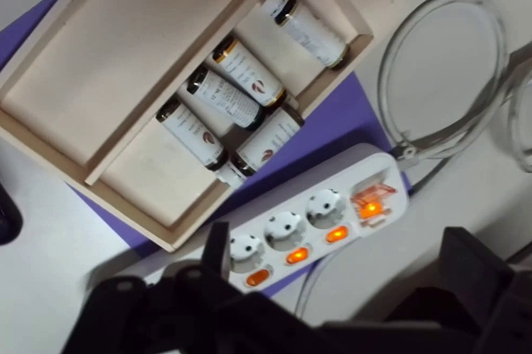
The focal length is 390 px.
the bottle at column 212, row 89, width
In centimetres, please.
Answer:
About 2 cm across.
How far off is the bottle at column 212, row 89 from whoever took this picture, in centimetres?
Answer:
The bottle at column 212, row 89 sits about 30 cm away.
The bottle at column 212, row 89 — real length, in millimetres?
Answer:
Approximately 67 mm.
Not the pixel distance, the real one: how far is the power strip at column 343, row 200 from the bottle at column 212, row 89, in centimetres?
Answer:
It's about 15 cm.
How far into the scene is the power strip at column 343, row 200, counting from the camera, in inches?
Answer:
The camera is 14 in from the power strip at column 343, row 200.
